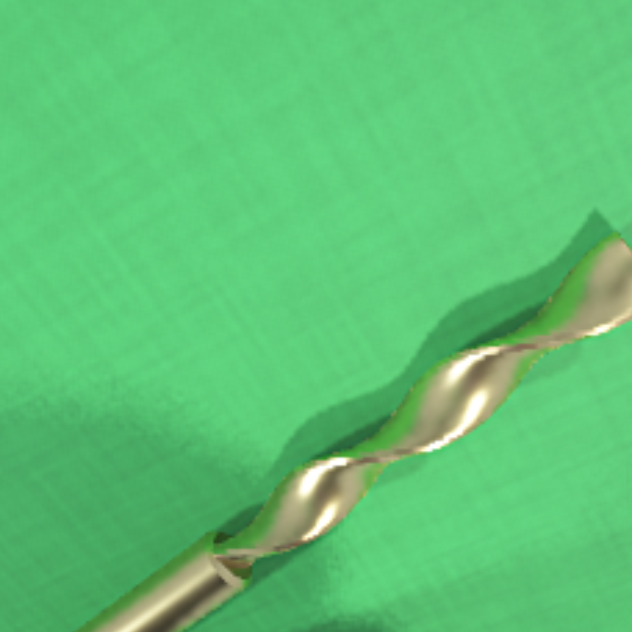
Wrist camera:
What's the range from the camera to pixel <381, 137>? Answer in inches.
Its depth is about 3.9in.
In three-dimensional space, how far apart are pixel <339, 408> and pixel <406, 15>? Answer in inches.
approx 1.5in
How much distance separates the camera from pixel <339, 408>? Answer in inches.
4.4in, roughly.
